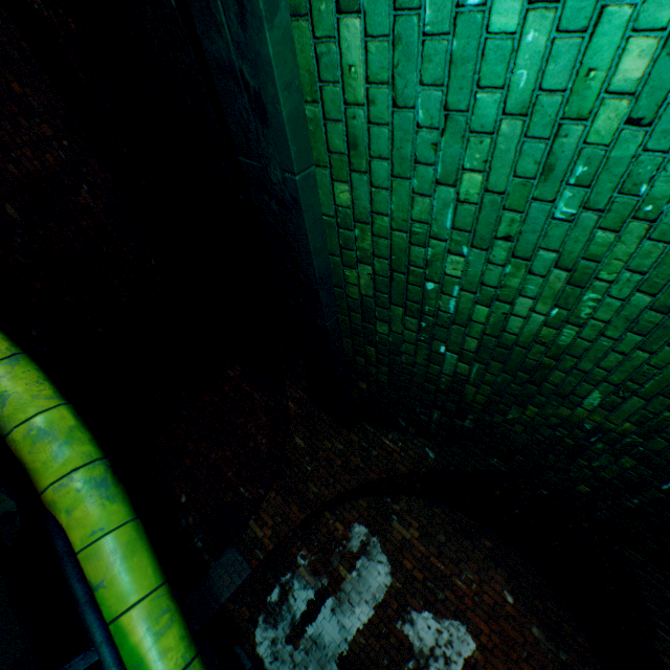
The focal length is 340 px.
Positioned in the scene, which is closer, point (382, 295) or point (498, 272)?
point (498, 272)

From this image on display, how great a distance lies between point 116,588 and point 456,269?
2.87 metres

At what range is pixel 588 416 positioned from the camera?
2.13m

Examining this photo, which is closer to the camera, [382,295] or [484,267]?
[484,267]

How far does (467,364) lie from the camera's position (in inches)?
98.3

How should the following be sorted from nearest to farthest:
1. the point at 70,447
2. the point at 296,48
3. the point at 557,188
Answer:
1. the point at 557,188
2. the point at 296,48
3. the point at 70,447

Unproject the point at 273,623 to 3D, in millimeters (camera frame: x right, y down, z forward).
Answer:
(-779, 3669, 4262)

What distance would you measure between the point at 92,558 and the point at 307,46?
10.3ft

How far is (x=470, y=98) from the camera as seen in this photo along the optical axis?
1321mm

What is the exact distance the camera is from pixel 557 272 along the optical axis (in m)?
1.63

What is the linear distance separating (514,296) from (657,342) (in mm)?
641

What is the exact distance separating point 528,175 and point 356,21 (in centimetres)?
93

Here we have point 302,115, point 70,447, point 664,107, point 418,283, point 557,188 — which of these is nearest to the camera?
point 664,107

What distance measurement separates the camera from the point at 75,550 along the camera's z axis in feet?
7.15

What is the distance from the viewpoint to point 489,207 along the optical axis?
1587 mm

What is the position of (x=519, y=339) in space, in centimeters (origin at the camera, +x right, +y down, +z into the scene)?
(113, 3, 205)

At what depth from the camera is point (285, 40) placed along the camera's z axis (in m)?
1.46

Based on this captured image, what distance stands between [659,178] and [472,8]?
0.88m

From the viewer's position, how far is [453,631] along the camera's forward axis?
4.02 m

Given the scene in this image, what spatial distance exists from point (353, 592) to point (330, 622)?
43 cm

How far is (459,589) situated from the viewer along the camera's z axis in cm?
426

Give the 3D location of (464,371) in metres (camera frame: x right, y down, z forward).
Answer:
(0.99, 0.28, 2.57)
